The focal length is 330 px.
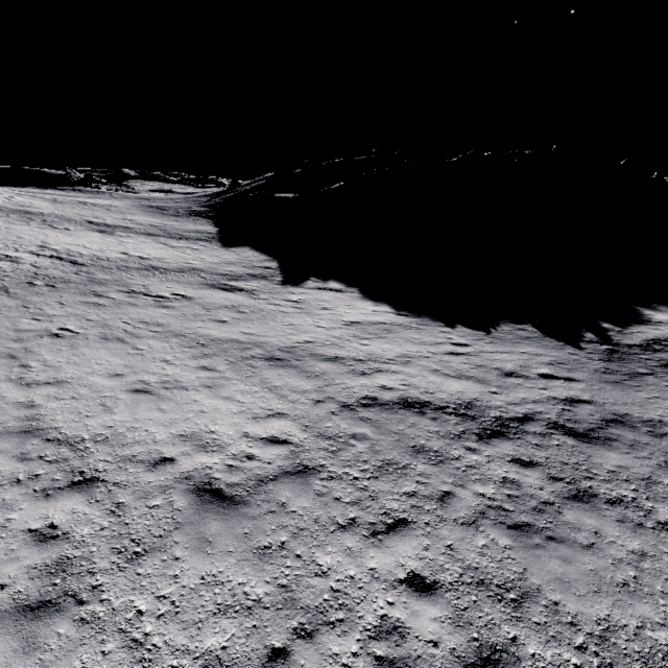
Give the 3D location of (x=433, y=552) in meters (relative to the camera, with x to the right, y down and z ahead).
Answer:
(1.71, 3.76, 5.74)

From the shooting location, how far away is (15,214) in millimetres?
31625

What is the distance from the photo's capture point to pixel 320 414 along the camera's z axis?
908cm

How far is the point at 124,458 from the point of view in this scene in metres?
6.82

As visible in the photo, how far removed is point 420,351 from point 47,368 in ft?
39.9

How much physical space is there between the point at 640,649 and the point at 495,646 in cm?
206

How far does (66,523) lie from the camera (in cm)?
542

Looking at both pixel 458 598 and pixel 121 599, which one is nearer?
pixel 121 599

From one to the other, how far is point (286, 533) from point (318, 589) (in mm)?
1036

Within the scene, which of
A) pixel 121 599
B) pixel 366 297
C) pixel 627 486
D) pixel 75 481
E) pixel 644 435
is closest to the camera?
pixel 121 599

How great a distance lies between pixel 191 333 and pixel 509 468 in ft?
37.6

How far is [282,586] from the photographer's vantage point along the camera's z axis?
4984 millimetres

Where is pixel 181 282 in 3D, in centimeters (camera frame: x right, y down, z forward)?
(-884, -299, 1931)

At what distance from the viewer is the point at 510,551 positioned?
5828mm

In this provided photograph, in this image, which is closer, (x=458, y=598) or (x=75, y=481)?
(x=458, y=598)

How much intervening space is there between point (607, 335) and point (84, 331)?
21.6 m

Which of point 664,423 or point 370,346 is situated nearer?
point 664,423

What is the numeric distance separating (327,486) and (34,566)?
15.2 ft

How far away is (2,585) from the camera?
452 cm

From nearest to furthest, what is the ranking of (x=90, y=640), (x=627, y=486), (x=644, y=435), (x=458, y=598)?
(x=90, y=640)
(x=458, y=598)
(x=627, y=486)
(x=644, y=435)

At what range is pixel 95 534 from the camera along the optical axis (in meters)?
5.32

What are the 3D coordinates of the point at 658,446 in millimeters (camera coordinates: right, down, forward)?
(8323, 2882, 8578)

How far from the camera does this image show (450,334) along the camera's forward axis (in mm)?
15070
